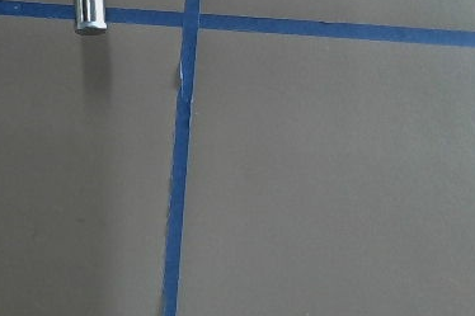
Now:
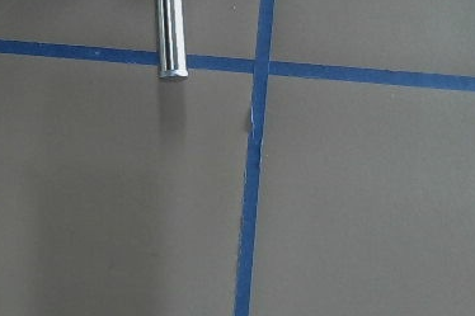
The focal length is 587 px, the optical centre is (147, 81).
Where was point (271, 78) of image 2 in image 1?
[201, 31]
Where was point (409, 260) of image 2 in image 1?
[343, 218]
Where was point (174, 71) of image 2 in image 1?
[91, 23]
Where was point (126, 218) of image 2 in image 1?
[50, 183]
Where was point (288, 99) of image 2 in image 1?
[219, 54]
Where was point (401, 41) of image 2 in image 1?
out of view
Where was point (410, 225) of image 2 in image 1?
[344, 182]
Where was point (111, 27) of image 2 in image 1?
out of view
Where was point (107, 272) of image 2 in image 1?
[30, 239]
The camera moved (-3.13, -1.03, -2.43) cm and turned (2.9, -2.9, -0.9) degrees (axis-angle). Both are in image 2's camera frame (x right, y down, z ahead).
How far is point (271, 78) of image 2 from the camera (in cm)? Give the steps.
In image 1: (201, 31)
Lens distortion: small
With the camera's turn undone = (201, 31) rotated by (-2.9, 2.9, 0.9) degrees = (231, 62)
Parallax in x = 231 − 271 = -40 px
Pixels from centre = 231 − 147 = 84 px
Depth = (focal length × move right − pixels from centre × move ahead) ÷ parallax = (587 × (-3.13) − 84 × (-2.43)) ÷ (-40) = (-1837.31 − (-204.12)) ÷ (-40) = -1633.19 ÷ (-40) = 40.8 cm
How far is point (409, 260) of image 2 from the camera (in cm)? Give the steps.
In image 1: (343, 218)
Lens distortion: small
With the camera's turn undone = (343, 218) rotated by (-2.9, 2.9, 0.9) degrees = (377, 256)
Parallax in x = 377 − 409 = -32 px
Pixels from centre = 377 − 147 = 230 px
Depth = (focal length × move right − pixels from centre × move ahead) ÷ parallax = (587 × (-3.13) − 230 × (-2.43)) ÷ (-32) = (-1837.31 − (-558.9)) ÷ (-32) = -1278.41 ÷ (-32) = 40.0 cm
